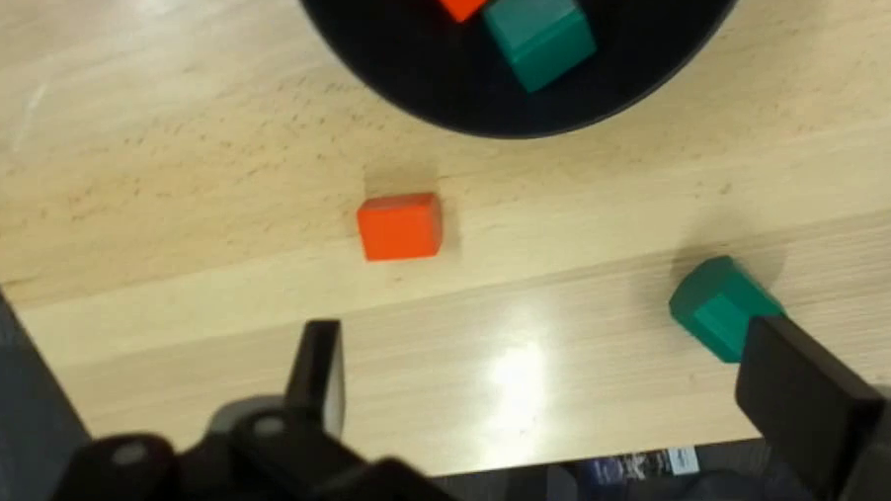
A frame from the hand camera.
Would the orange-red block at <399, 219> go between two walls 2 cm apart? no
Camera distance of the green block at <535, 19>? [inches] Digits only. 11.2
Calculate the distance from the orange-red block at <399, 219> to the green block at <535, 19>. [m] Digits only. 0.113
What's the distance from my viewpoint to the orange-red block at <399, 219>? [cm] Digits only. 35.3
